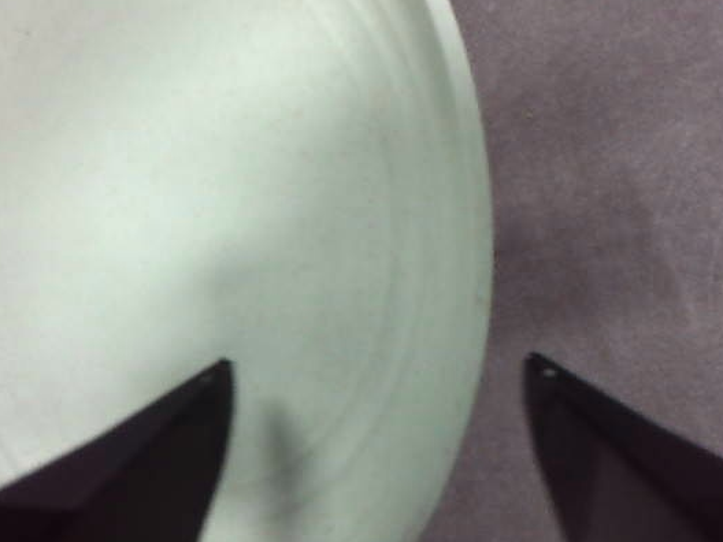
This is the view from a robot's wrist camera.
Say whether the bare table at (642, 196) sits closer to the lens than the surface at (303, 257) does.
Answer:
nope
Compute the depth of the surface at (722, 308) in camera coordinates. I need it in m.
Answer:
I'd say 0.276m.
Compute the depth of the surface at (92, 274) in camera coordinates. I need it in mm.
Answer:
179mm.
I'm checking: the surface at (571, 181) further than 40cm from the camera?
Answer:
nope
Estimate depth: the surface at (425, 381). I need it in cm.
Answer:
The depth is 13.4cm.
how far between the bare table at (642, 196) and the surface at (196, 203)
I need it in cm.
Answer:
Straight line: 21.5cm.
